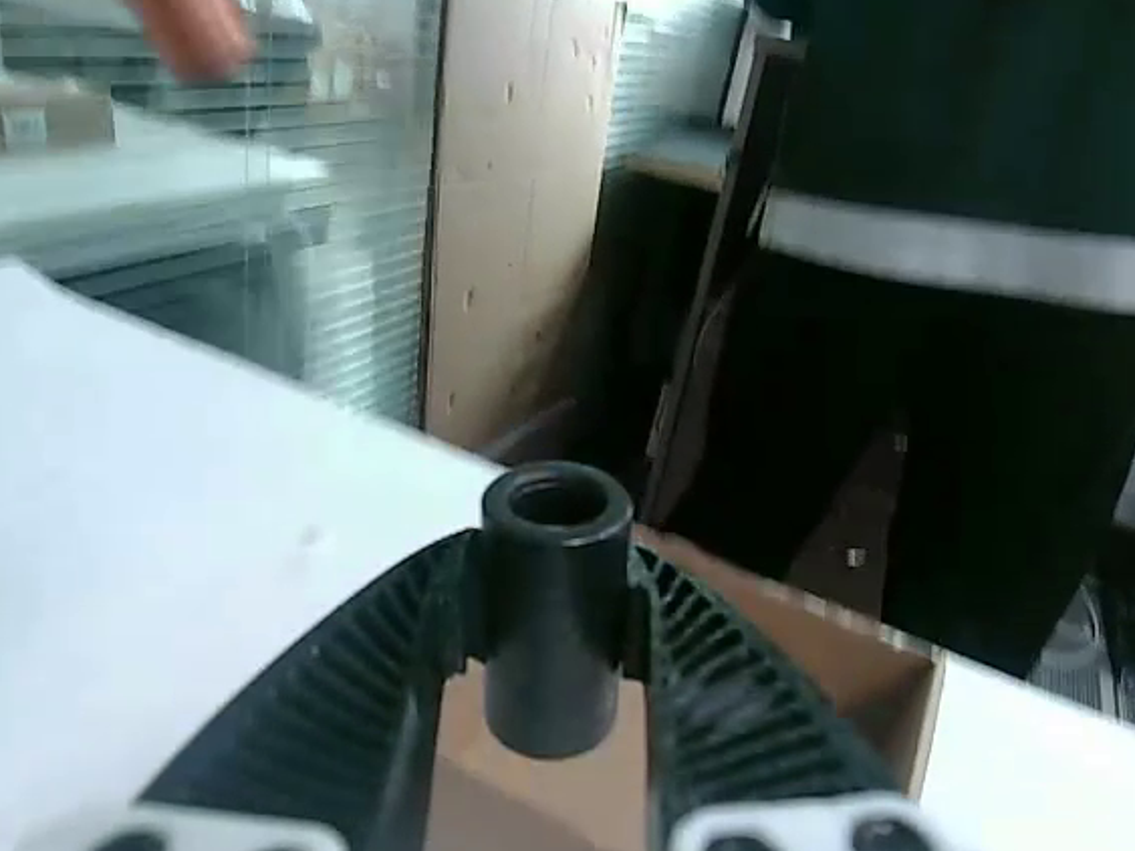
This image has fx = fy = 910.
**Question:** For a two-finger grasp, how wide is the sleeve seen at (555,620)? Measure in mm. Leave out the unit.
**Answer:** 20

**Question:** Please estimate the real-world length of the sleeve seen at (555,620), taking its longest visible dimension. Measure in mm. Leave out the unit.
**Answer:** 43

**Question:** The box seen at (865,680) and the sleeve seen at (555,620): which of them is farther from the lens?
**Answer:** box

